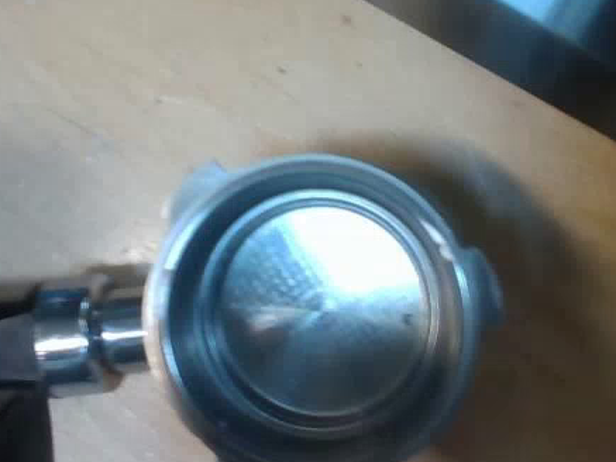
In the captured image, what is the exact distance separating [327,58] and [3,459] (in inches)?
4.68

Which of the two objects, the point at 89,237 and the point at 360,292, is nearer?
the point at 360,292

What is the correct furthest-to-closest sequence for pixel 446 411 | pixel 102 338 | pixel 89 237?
pixel 89 237
pixel 102 338
pixel 446 411

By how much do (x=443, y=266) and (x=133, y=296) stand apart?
69 mm

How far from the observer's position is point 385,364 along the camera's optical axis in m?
0.166

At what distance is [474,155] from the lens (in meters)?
0.184

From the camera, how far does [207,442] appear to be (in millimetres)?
155

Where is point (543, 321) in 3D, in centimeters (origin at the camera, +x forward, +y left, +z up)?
(18.3, -5.0, -1.9)

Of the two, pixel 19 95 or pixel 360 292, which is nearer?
pixel 360 292

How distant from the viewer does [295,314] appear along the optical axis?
0.168m

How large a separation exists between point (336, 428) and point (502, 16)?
0.080 metres

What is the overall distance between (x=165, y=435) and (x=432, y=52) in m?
0.106

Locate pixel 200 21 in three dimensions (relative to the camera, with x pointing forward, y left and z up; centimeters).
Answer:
(19.4, 2.4, 4.7)

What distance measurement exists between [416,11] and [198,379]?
8.2 centimetres

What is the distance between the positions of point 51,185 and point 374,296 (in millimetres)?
85

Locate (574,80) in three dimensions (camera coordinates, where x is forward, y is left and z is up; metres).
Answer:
(0.149, -0.046, 0.026)

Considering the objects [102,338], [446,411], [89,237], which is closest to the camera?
[446,411]

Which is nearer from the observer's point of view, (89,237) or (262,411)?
(262,411)

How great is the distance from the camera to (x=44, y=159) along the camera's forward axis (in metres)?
0.202

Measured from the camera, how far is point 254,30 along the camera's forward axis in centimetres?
19.2

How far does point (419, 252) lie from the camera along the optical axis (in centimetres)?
15.9

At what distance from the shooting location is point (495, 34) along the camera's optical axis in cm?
15.0

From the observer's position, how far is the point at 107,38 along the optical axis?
7.79 inches
